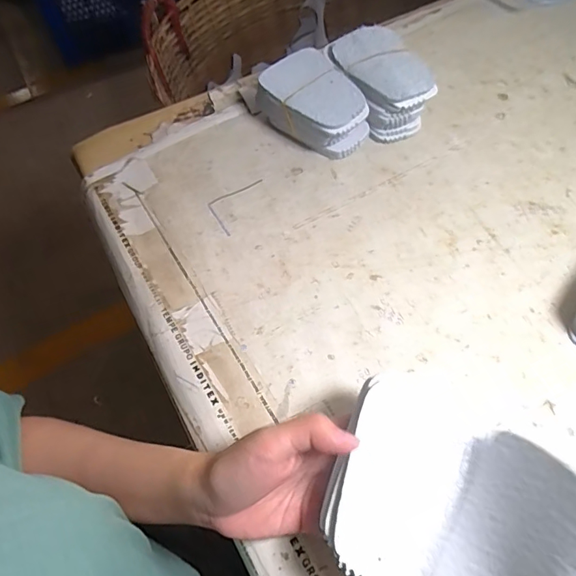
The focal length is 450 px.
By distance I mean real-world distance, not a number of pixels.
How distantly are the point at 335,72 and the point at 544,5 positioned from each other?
338mm

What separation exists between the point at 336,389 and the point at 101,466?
0.171m

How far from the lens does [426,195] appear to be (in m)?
0.416

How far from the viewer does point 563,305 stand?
354 mm

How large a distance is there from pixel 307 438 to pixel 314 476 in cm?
4.8

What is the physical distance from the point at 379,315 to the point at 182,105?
1.047 ft

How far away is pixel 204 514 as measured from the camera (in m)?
0.269

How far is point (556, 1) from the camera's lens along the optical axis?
0.557 meters

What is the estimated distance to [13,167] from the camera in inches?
69.73

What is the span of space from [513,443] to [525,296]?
17.8 cm

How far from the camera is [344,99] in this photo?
0.407 metres

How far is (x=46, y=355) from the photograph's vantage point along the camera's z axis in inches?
49.17

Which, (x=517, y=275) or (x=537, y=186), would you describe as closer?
(x=517, y=275)

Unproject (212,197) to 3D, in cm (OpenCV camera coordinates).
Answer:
(-7.2, -8.6, 42.7)

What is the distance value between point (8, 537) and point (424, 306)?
298 mm

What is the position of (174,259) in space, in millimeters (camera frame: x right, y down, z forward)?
(-100, -25, 394)

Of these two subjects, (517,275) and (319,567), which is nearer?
(319,567)

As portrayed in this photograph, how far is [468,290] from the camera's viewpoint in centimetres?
36.5

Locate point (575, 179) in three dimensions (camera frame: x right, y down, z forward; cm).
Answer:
(26.8, -10.1, 41.8)

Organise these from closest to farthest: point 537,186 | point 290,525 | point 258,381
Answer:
point 290,525 < point 258,381 < point 537,186

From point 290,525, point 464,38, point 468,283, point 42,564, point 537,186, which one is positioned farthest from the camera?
point 464,38

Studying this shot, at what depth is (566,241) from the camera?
1.259ft

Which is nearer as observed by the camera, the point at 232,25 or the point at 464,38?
the point at 464,38
